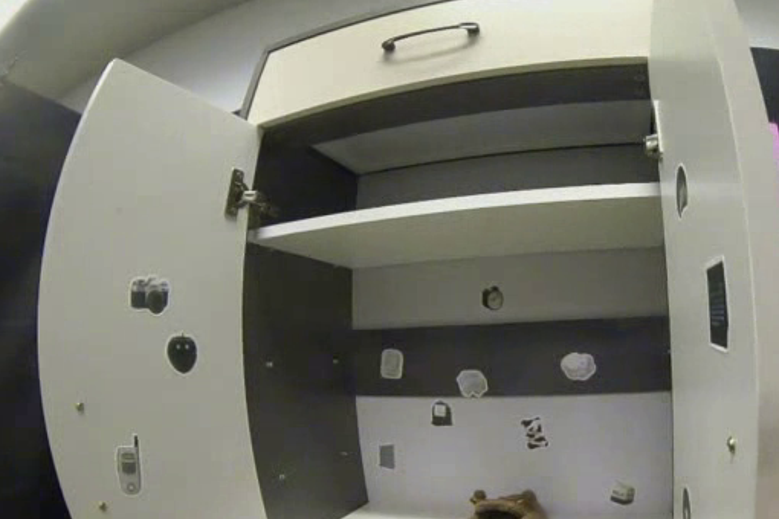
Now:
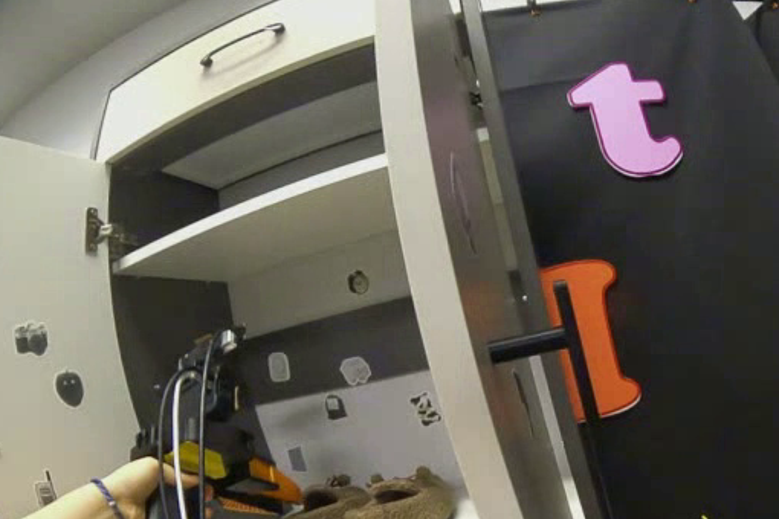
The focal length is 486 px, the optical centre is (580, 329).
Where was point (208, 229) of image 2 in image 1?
[377, 219]
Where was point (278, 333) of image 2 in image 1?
[394, 331]
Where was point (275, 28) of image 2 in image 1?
[469, 28]
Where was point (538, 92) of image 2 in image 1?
hidden
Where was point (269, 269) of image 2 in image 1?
[397, 266]
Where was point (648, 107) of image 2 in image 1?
out of view
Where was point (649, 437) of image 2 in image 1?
hidden
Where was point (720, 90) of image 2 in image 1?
out of view
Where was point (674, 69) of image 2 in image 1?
out of view
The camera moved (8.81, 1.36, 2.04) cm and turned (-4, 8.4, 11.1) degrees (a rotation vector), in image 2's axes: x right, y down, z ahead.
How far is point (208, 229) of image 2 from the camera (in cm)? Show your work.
In image 1: (377, 219)
Lens distortion: too large to triangulate
Estimated depth ~ 41.4 cm
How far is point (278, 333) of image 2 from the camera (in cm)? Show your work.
In image 1: (394, 331)
Lens distortion: too large to triangulate
Estimated depth ~ 66.4 cm
